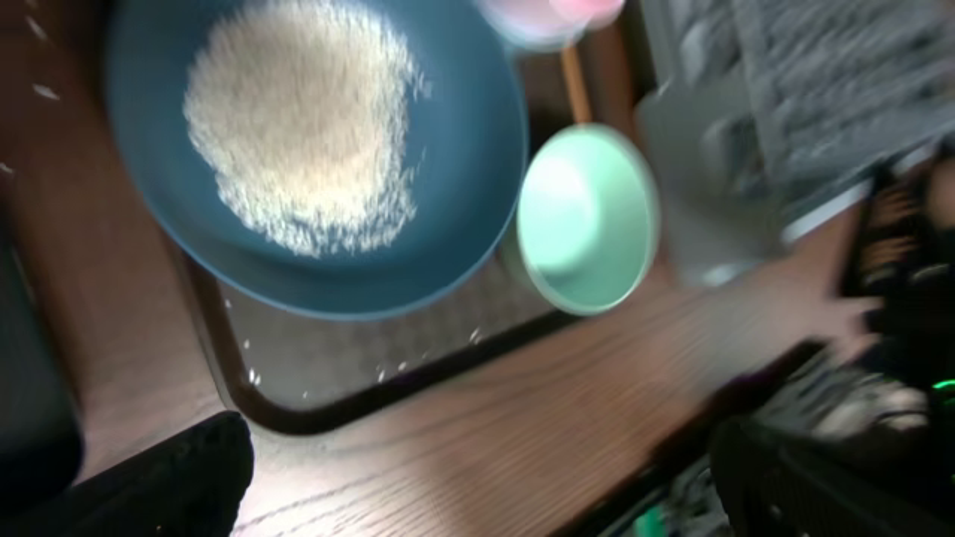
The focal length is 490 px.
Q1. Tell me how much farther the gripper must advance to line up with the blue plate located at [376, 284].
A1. 17.4 cm along the approach axis.

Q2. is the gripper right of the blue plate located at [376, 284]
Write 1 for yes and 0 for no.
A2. 1

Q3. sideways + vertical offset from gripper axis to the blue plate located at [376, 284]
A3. It's 5.9 cm left and 5.7 cm down in the gripper's frame.

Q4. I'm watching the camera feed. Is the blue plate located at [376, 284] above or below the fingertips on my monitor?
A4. The blue plate located at [376, 284] appears above the fingertips in the picture.

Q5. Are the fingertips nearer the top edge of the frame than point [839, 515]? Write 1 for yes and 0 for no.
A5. 1.

